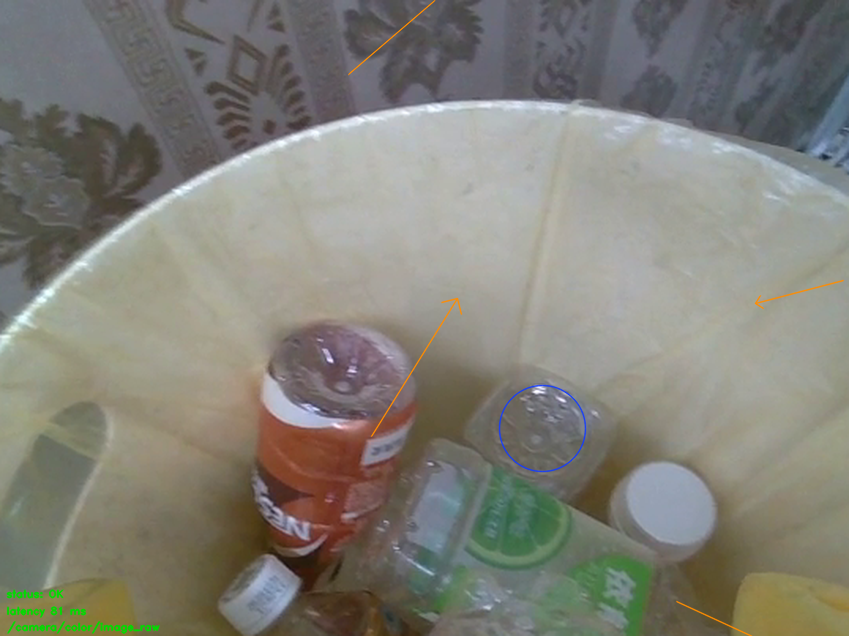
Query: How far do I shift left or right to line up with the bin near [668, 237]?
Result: right: 77 mm
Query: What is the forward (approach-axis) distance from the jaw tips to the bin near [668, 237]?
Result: about 127 mm
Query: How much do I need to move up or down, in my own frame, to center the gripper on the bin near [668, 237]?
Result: up: 27 mm
